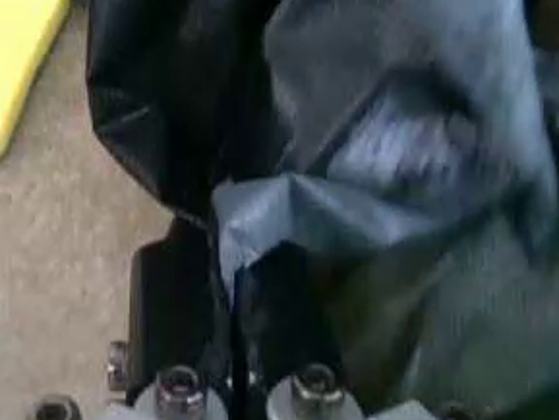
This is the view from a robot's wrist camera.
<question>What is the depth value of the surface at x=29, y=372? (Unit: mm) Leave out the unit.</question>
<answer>336</answer>
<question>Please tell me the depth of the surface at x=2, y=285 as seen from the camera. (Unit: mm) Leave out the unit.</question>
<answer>347</answer>
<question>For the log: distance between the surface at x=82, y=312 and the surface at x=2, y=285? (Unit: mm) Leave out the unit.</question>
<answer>49</answer>
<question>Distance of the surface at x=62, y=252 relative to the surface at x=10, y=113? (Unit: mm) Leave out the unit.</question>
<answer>72</answer>
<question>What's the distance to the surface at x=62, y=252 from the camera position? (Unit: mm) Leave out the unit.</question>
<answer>361</answer>
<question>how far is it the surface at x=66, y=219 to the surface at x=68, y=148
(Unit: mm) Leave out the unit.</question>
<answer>37</answer>
